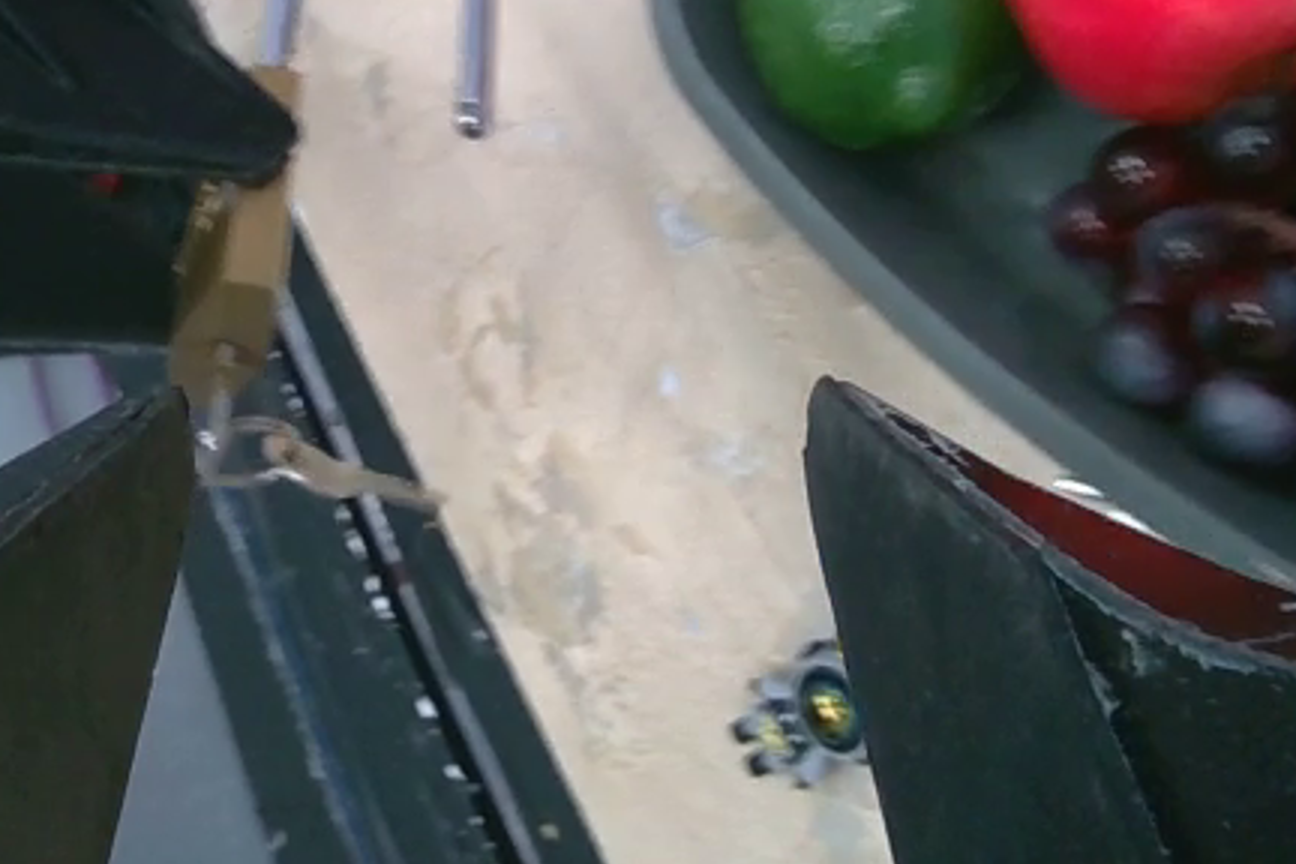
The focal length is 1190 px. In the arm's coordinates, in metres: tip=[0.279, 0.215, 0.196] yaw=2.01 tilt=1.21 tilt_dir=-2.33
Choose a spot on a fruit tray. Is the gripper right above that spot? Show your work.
Fruit tray: at (934, 229)
Going straight down, the gripper lands at: (1049, 437)
Error right in the picture: about -0.012 m
Error up in the picture: about 0.048 m
Picture right, in the arm's axes = (cos(yaw), sin(yaw)) = (cos(2.01), sin(2.01)) = (-0.425, 0.905)
Picture up, in the arm's axes = (-sin(yaw), cos(yaw)) = (-0.905, -0.425)
Move = error right * picture right + error up * picture up = -0.012 * (-0.425, 0.905) + 0.048 * (-0.905, -0.425) = (-0.038, -0.031) m
New position = tip + move = (0.279, 0.215) + (-0.038, -0.031) = (0.241, 0.184) m
Length of the move = sqrt((-0.038)^2 + (-0.031)^2) = 0.049 m
Lined up (within 0.02 m)? 0.049 >= 0.02, so no
